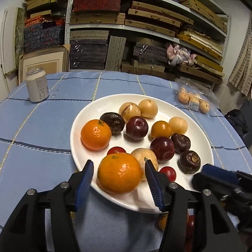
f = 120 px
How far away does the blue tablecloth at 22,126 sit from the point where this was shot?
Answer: Approximately 19.4 cm.
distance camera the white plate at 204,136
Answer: It's 21.5 cm away.
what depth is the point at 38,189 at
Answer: I'd say 11.7 cm.
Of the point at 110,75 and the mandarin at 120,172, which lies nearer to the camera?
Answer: It looks like the mandarin at 120,172 is nearer.
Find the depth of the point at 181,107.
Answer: About 36.9 cm.
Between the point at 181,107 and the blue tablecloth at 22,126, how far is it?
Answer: Close to 46.1 cm.
